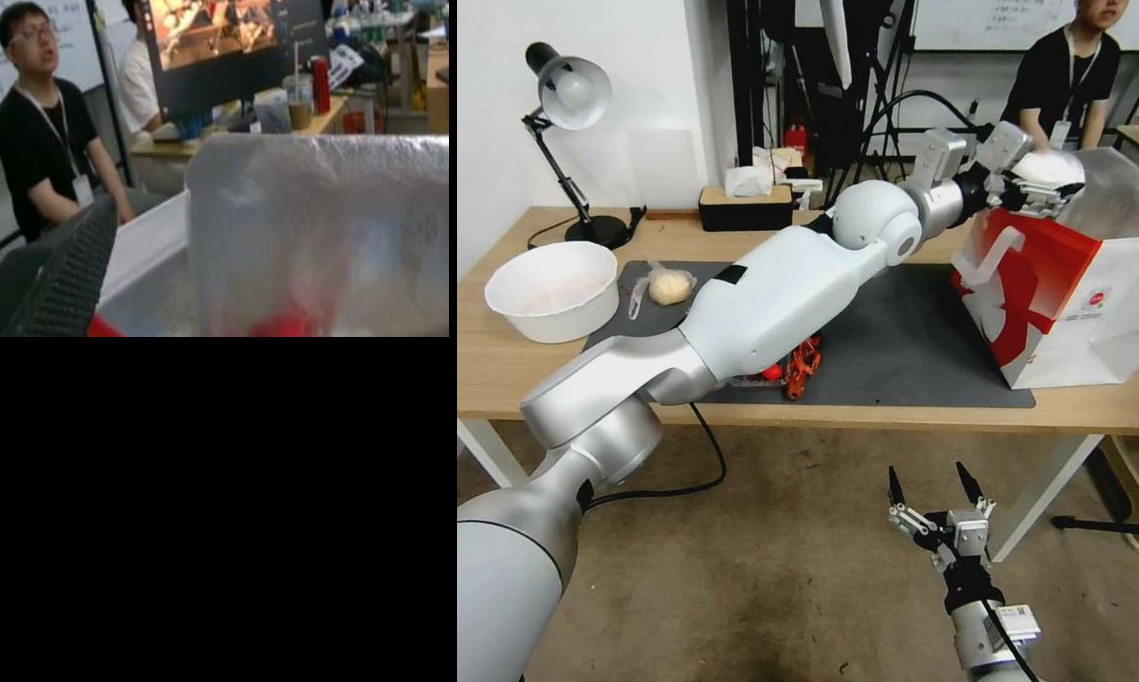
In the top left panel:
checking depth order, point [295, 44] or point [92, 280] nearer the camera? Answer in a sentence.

Point [92, 280] is closer to the camera.

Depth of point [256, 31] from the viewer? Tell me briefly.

Maybe 1.37m.

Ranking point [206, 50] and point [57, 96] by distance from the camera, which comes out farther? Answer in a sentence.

I think point [57, 96].

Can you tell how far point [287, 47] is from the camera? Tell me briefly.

Roughly 1.42m from the viewpoint.

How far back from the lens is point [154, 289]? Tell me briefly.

Looks like 0.26m.

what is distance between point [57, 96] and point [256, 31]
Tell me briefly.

About 0.90m.

